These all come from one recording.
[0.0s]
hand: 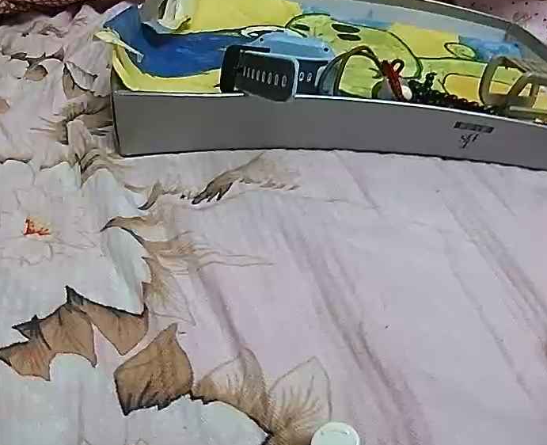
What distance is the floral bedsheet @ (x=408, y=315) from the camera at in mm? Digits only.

163

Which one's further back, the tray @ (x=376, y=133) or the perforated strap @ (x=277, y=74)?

tray

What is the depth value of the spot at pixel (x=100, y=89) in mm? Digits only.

291

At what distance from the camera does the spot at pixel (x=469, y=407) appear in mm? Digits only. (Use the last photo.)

135

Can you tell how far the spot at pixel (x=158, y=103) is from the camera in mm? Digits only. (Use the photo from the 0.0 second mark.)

219

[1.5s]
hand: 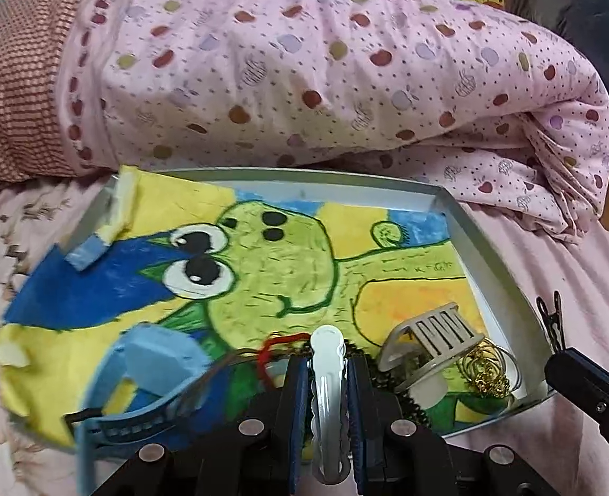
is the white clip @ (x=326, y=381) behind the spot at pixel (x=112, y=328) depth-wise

Nope.

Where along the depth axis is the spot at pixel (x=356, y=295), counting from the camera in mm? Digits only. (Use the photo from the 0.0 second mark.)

167

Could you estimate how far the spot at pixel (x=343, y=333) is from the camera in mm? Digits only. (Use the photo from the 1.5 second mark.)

212

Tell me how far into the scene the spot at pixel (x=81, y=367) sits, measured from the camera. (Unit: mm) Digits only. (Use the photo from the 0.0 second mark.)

137

